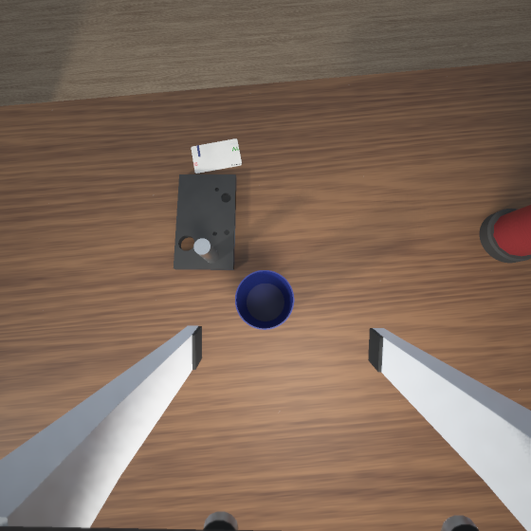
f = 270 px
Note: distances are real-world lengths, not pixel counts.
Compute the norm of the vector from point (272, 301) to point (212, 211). 18.1 centimeters.
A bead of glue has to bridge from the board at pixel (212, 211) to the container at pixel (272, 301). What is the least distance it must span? 4.2 centimeters.
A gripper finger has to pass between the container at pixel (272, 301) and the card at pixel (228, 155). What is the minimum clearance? 21.6 centimeters.
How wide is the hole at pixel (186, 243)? 2.7 centimeters.
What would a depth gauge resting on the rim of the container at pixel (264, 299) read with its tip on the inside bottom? 10.5 centimeters.
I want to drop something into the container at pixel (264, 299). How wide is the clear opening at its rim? 7.1 centimeters.
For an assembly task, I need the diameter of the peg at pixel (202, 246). 2.4 centimeters.
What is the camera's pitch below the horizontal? 80 deg.
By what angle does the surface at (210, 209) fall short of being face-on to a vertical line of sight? 0 deg.
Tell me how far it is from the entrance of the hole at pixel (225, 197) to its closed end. 0.8 centimeters.
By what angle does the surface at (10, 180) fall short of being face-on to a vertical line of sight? 0 deg.
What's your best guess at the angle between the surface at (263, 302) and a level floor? 0 deg.
